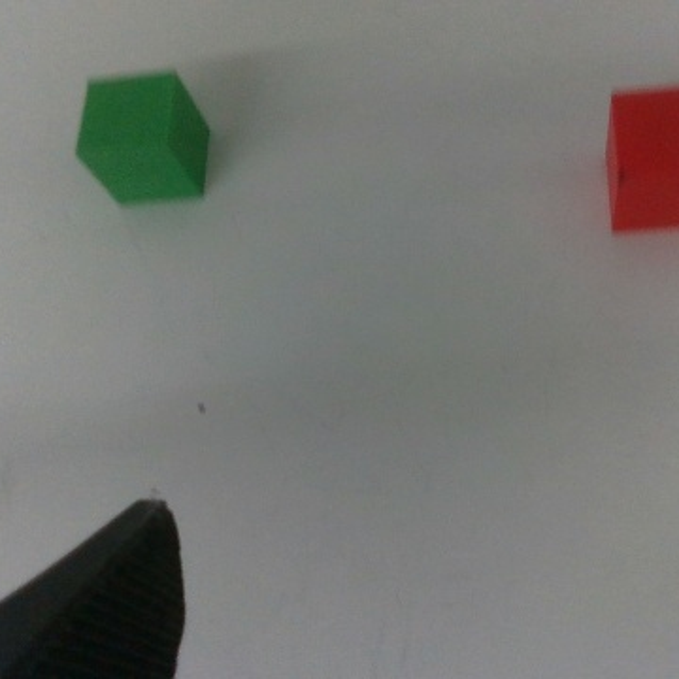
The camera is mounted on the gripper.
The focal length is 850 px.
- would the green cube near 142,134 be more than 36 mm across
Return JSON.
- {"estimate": true}
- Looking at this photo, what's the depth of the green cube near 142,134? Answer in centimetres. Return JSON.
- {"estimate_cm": 44.4}
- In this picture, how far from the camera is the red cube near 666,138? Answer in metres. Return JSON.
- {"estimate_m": 0.388}
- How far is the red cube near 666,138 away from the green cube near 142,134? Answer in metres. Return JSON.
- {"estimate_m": 0.260}
